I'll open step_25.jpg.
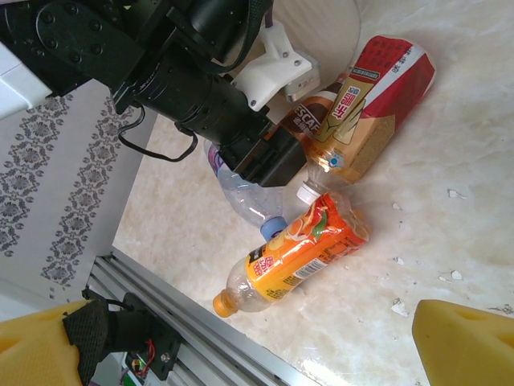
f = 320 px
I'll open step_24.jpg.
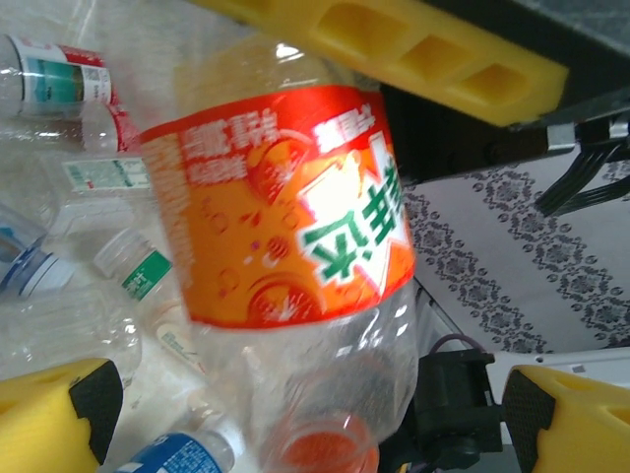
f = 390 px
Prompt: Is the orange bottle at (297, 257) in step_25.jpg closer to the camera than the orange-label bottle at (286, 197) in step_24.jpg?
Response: No

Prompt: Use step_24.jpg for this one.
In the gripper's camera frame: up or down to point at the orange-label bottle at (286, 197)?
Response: up

